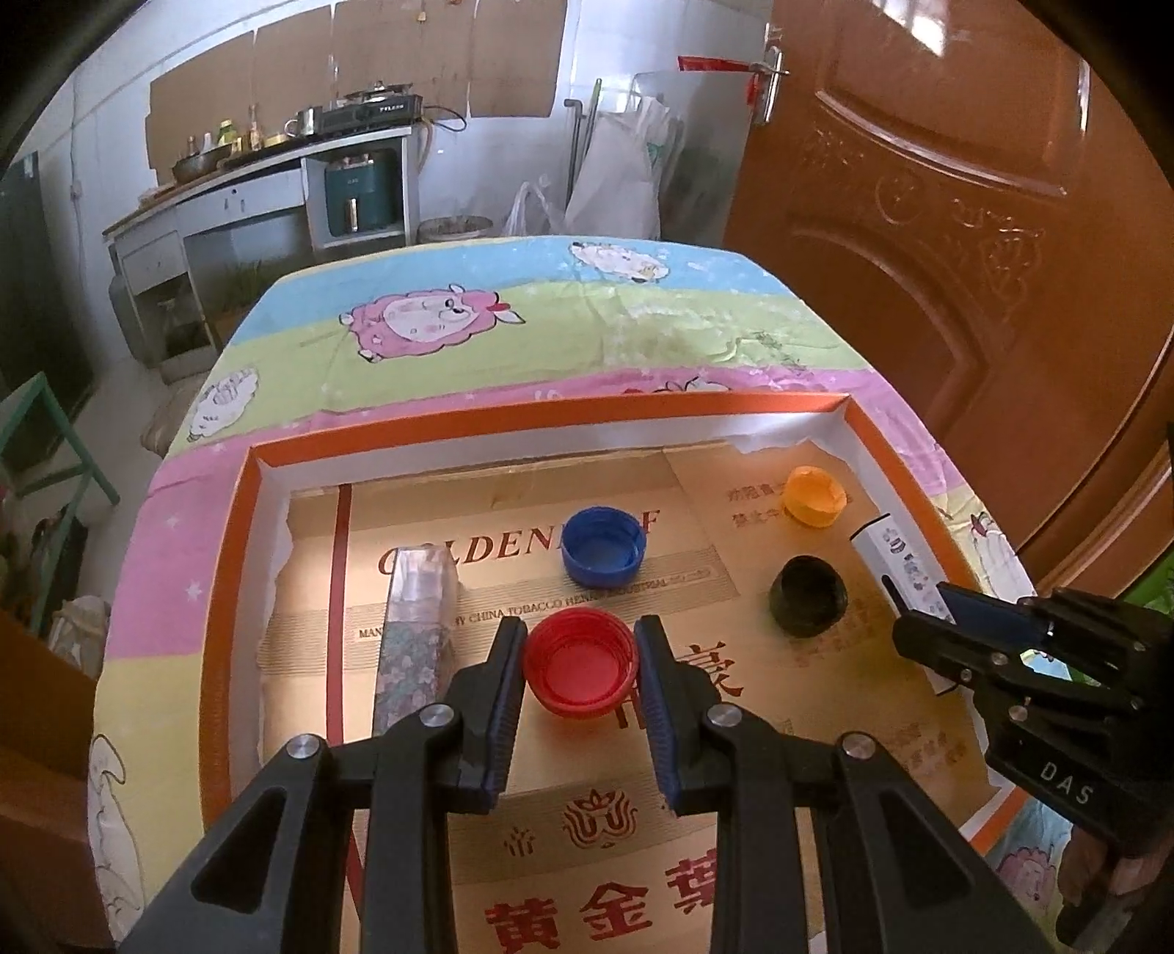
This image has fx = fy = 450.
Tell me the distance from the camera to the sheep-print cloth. 27.2 cm
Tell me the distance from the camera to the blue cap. 16.7 cm
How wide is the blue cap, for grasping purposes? 3.1 cm
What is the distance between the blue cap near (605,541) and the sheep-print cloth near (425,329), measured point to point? 20.5 cm
